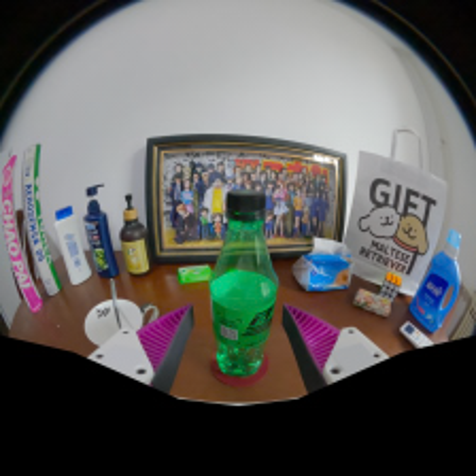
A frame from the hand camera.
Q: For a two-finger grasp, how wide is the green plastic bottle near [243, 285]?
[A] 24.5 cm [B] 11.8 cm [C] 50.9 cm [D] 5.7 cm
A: D
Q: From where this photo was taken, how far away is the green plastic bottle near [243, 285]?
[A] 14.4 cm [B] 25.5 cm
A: A
